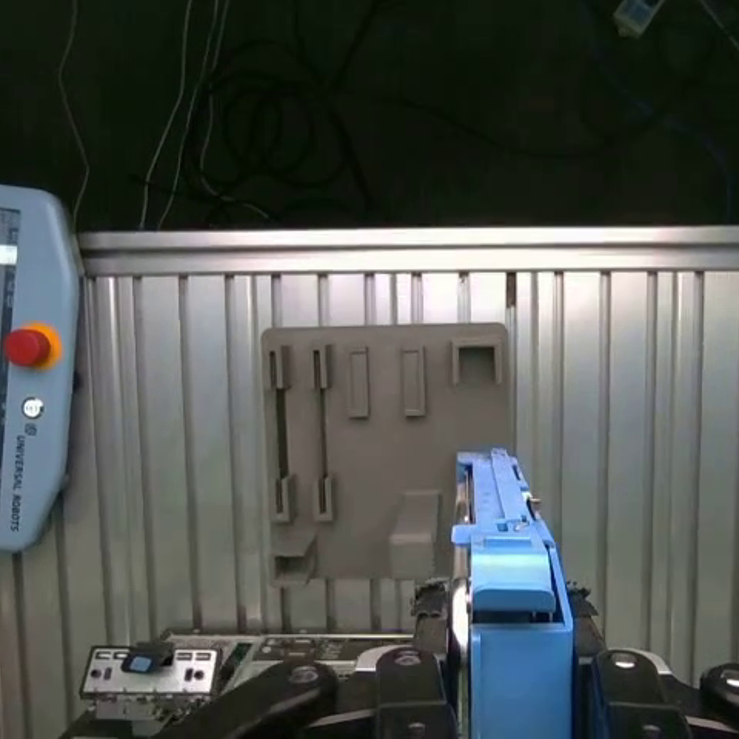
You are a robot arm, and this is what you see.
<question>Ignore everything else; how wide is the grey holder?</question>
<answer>Maybe 202 millimetres.</answer>
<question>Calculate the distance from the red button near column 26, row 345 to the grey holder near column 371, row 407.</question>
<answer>Close to 268 millimetres.</answer>
